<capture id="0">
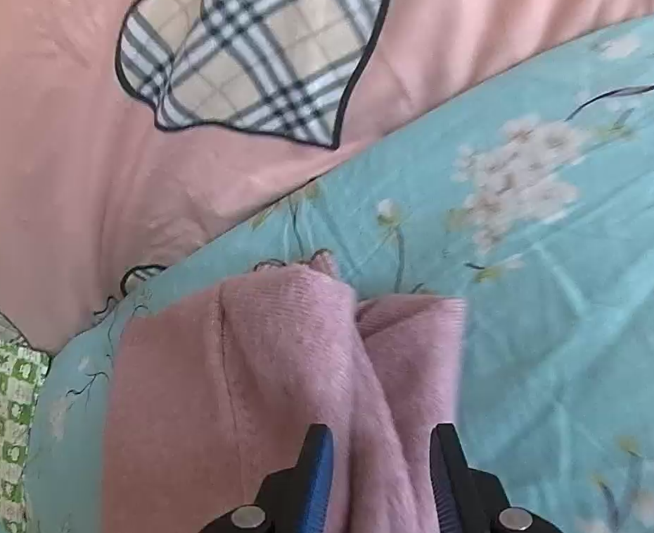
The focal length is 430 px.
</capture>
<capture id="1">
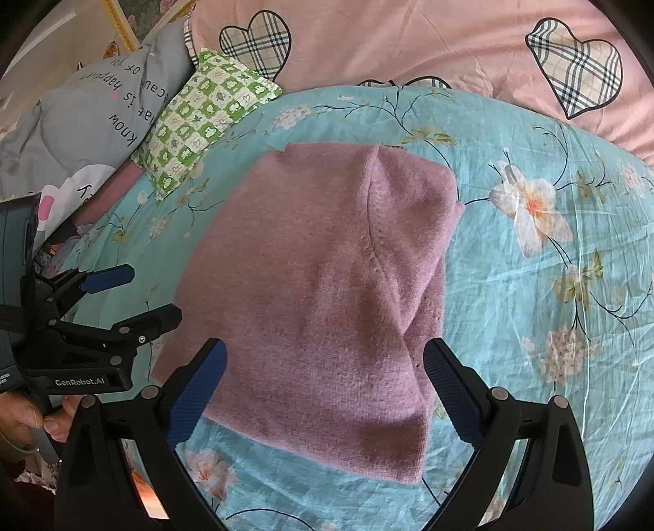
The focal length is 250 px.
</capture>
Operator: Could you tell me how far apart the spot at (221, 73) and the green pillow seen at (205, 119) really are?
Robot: 0.118 m
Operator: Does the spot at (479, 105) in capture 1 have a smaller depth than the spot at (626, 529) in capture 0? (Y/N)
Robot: N
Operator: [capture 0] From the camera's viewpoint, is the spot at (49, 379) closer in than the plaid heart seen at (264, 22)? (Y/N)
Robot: N
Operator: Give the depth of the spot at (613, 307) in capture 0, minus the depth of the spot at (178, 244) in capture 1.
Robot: -0.184 m
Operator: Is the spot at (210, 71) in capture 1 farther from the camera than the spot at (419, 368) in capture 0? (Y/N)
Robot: Y
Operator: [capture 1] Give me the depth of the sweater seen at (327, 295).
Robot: 0.153 m
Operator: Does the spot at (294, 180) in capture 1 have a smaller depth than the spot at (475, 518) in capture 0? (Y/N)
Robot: N
